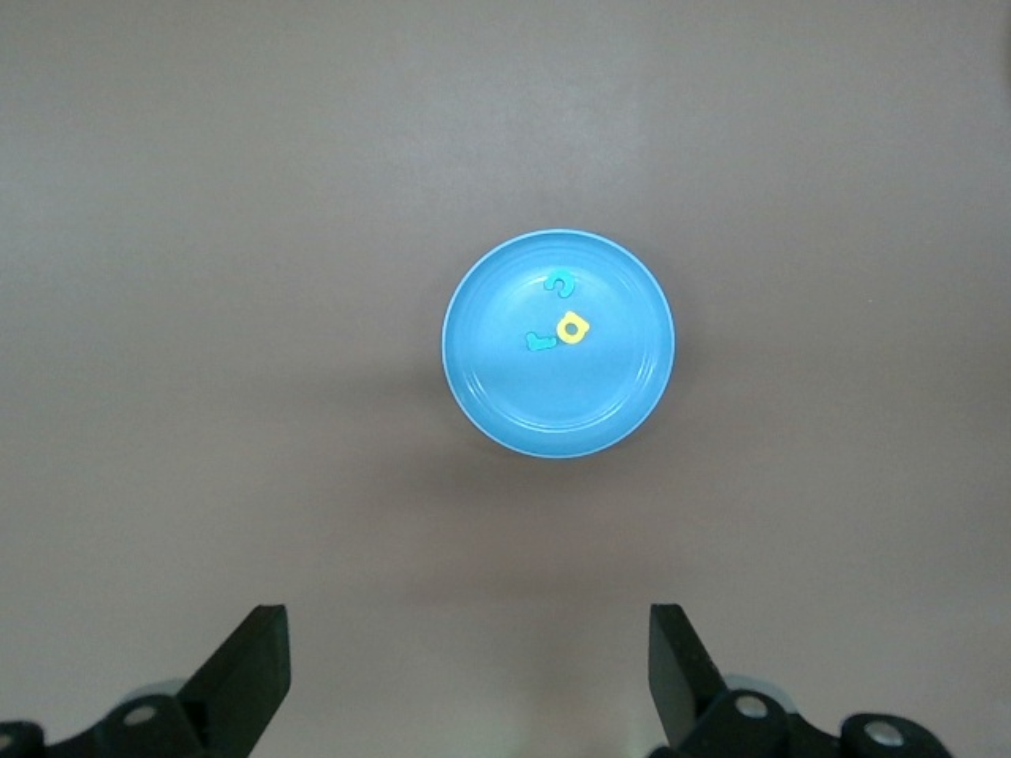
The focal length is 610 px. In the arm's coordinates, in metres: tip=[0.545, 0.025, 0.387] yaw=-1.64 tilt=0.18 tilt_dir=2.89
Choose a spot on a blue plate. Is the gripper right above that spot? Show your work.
Blue plate: pixel (490, 401)
Where the gripper would land: (512, 341)
Error right in the image ≈ -0.019 m
Error up in the image ≈ -0.053 m
Image right, in the arm's axes = (cos(yaw), sin(yaw)) = (cos(-1.64), sin(-1.64)) = (-0.069, -0.998)
Image up, in the arm's axes = (-sin(yaw), cos(yaw)) = (0.998, -0.069)
Move = error right × image right + error up × image up = -0.019 × (-0.069, -0.998) + (-0.053) × (0.998, -0.069) = (-0.052, 0.023) m
New position = tip + move = (0.545, 0.025) + (-0.052, 0.023) = (0.493, 0.048) m
Distance to move = √((-0.052)² + 0.023²) = 0.057 m
Lined up (within 0.02 m)? 0.057 ≥ 0.02, so no
